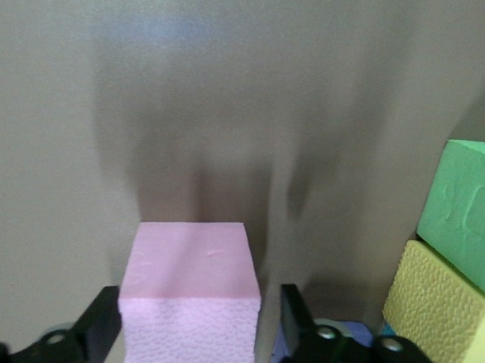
Distance, please: fingertips to the pink block.
3.8 centimeters
